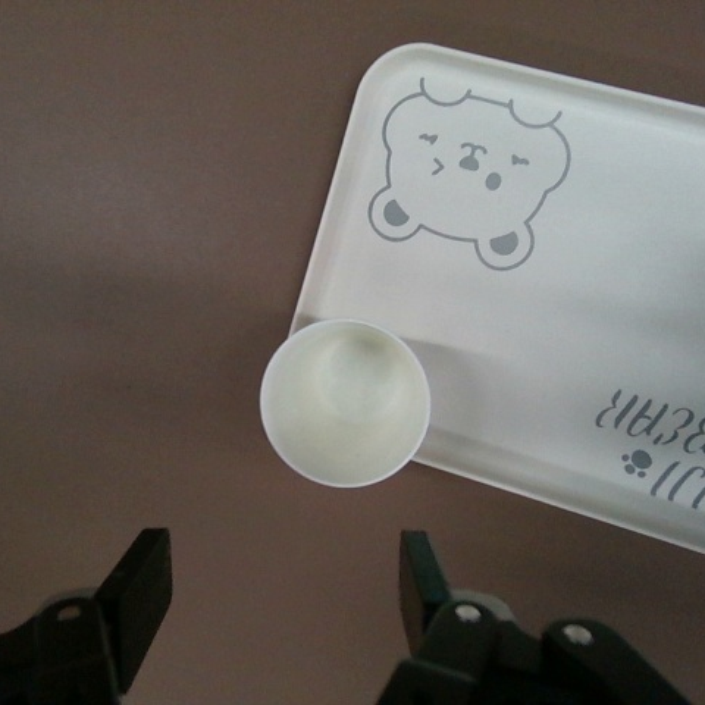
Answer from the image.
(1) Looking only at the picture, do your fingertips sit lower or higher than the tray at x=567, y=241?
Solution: lower
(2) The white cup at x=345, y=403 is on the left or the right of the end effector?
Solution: right
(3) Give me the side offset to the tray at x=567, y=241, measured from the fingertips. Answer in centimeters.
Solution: right by 14.6 centimeters
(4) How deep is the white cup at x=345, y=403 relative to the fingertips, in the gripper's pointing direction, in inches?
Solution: 6.8 inches
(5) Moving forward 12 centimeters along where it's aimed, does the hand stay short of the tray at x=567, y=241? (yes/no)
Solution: yes
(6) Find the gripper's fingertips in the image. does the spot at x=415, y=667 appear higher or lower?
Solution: lower
